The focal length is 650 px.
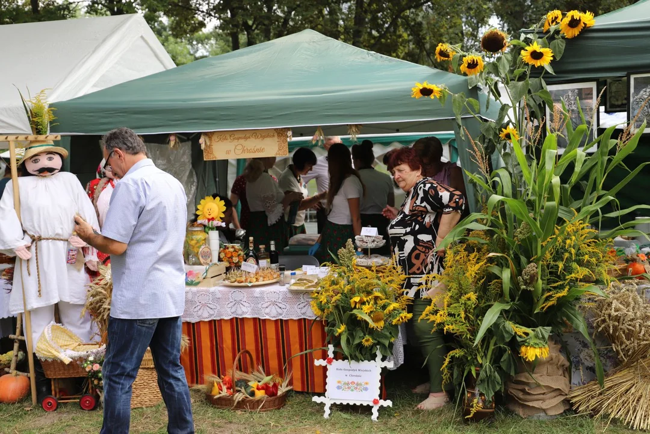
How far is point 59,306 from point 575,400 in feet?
10.7

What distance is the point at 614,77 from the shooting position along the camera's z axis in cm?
432

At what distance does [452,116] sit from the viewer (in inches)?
159

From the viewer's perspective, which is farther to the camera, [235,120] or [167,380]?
[235,120]

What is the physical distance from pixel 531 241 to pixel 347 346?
1.20 m

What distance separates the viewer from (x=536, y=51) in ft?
12.5

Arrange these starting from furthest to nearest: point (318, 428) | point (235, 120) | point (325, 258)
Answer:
1. point (325, 258)
2. point (235, 120)
3. point (318, 428)

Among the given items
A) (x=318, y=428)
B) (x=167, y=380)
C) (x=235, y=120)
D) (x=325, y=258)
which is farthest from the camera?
(x=325, y=258)

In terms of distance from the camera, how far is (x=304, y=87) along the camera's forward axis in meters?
4.47

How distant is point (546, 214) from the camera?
3346mm

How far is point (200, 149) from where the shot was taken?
687 centimetres

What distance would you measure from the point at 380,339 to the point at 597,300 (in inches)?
48.8

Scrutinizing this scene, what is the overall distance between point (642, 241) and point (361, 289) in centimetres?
211

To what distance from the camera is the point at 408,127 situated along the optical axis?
7.73 meters

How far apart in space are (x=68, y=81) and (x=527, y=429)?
5027mm

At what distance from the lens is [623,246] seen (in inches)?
163

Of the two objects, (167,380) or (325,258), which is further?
(325,258)

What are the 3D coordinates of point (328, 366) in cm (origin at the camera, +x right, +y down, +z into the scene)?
(2, 90, 387)

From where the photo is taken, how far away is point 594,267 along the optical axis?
11.3 ft

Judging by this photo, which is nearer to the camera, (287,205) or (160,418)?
(160,418)

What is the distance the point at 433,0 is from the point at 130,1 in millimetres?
5521

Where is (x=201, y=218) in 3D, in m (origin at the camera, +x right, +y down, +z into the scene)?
(-0.87, 0.01, 4.54)

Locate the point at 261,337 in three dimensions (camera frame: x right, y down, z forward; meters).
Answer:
(-0.41, 0.78, 4.18)
